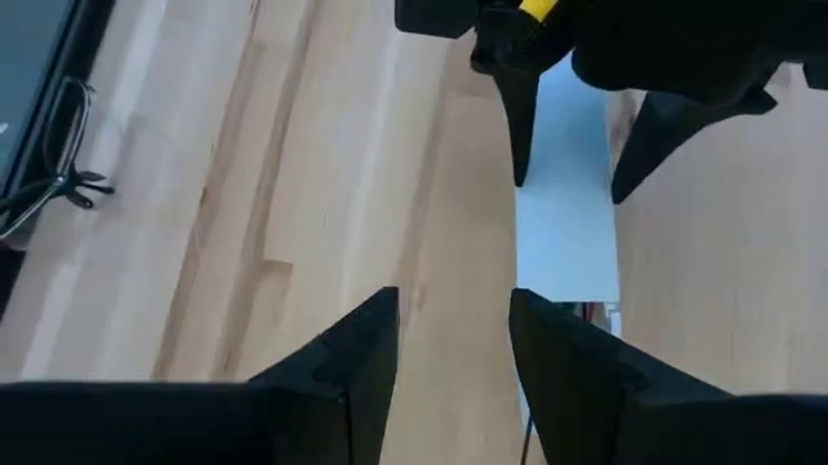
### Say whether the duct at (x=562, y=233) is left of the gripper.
Nope

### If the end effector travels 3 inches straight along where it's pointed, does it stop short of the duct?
Yep

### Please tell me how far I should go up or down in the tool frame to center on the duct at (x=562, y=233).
0.9 inches down

